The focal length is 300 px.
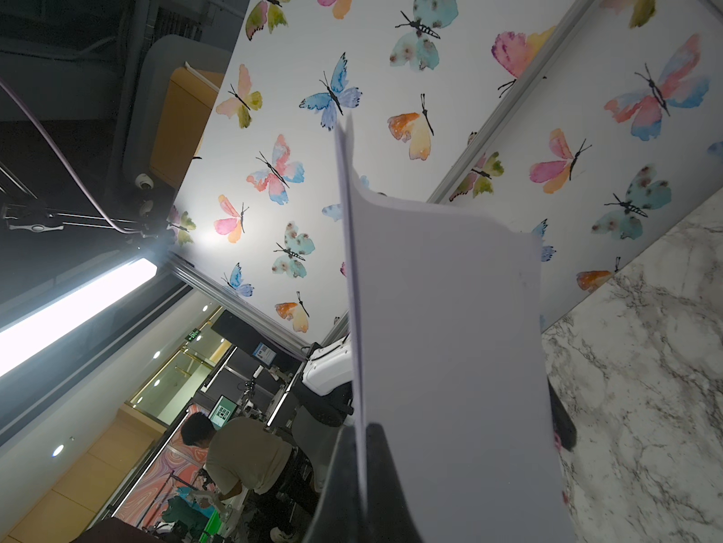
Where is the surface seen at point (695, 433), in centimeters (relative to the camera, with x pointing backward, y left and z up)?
(-41.3, -44.0, -19.9)

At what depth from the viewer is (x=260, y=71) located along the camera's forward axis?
66.4cm

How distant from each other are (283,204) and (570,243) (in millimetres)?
687

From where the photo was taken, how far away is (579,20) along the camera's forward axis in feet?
1.69

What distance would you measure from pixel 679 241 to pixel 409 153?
0.53 meters

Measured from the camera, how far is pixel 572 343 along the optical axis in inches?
25.67

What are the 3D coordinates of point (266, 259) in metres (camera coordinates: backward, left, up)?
(-0.828, 0.261, 0.031)

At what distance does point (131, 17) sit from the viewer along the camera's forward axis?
5.893ft

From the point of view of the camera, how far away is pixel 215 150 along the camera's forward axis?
29.07 inches

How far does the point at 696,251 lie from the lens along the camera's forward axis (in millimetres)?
537

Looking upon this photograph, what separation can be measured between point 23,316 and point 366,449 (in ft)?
2.50

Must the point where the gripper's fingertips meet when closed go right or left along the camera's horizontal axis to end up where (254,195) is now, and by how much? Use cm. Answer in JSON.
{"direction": "left", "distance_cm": 27.3}

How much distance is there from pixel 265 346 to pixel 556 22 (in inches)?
40.32

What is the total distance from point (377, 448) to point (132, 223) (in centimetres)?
85.8

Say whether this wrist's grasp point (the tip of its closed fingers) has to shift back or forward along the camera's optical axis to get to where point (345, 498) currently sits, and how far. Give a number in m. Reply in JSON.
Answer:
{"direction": "back", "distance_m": 0.029}

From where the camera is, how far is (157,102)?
1.99 m

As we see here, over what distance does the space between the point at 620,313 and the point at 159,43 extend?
2.58 meters

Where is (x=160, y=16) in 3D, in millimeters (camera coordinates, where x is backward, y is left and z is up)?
(-1930, 1314, 1547)

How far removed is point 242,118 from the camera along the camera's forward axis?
708 mm

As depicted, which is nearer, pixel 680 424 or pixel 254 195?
pixel 680 424

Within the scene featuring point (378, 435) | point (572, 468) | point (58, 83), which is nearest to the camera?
point (378, 435)

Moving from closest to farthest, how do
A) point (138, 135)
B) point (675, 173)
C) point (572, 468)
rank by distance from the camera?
1. point (572, 468)
2. point (675, 173)
3. point (138, 135)

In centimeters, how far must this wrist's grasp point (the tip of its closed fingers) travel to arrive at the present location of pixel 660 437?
57.3

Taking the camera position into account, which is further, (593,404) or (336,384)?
(593,404)

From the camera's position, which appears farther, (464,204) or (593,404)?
(464,204)

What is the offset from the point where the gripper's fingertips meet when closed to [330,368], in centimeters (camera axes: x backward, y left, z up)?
(-36.3, 4.5, -8.6)

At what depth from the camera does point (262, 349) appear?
99.4 centimetres
